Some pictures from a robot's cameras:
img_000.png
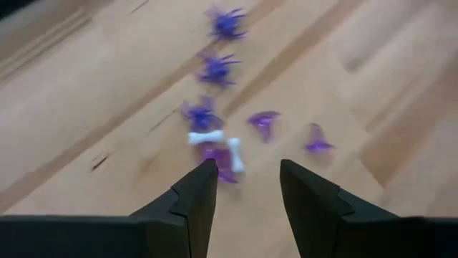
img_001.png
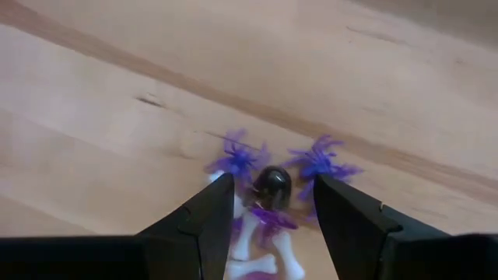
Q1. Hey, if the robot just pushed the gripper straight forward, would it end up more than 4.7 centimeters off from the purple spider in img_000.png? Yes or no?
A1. no

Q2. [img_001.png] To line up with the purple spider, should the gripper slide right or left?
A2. left

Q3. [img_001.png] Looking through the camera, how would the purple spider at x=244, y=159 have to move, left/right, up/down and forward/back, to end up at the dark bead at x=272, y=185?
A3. right 1.4 centimeters, down 1.2 centimeters, back 0.7 centimeters

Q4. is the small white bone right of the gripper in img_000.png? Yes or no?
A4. no

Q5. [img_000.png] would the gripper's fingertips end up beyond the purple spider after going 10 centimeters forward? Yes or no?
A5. yes

